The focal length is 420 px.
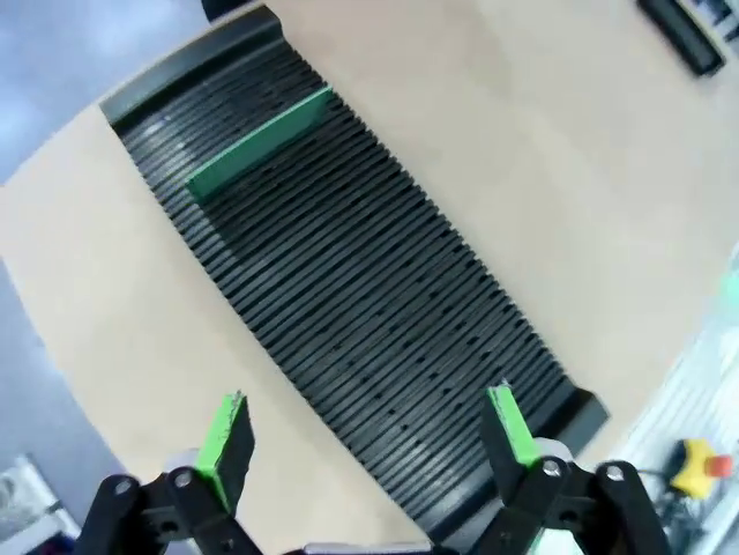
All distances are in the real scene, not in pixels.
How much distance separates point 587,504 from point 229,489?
95 mm

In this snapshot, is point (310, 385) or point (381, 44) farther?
point (381, 44)

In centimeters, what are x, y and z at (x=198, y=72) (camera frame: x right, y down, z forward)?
(-14.9, -18.5, 31.2)

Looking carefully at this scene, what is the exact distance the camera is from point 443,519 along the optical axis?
0.290 meters

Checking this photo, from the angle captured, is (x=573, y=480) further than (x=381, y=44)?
No

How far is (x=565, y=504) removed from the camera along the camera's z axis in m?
0.086

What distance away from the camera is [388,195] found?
0.334 metres

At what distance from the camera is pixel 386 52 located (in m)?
0.384

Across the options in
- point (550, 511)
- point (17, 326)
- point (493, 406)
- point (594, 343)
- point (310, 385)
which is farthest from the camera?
point (17, 326)

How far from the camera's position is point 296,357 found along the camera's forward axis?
301mm

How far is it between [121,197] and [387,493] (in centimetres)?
33.3

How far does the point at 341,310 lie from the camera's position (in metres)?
0.312

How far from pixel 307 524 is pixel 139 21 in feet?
5.748

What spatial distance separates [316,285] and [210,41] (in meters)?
0.238

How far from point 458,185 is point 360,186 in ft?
0.313

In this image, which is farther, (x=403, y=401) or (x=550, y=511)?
(x=403, y=401)

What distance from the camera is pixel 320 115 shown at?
0.329m

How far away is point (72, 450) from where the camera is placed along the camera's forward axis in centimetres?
91.7

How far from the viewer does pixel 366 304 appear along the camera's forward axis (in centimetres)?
31.5

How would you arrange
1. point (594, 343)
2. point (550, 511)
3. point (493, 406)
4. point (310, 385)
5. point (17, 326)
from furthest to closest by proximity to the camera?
point (17, 326) → point (594, 343) → point (310, 385) → point (493, 406) → point (550, 511)

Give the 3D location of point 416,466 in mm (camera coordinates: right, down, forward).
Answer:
(36, 139, 298)

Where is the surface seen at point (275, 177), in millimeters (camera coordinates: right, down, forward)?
(-75, -86, 325)

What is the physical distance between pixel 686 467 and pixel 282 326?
2.045 ft
